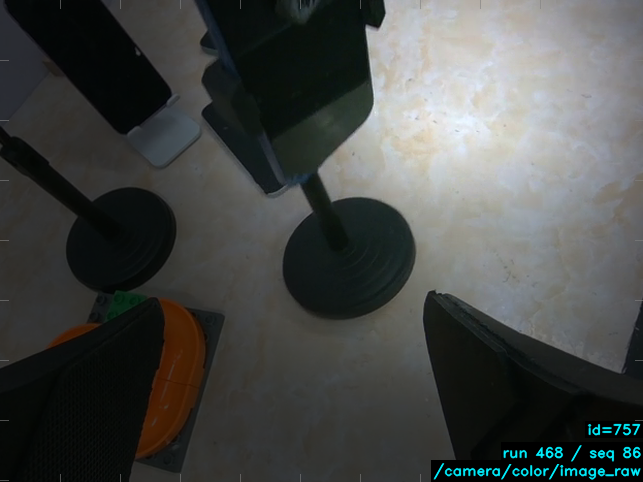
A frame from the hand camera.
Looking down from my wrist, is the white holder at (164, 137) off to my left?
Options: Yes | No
Yes
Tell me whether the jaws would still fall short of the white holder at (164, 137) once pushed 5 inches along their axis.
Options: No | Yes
Yes
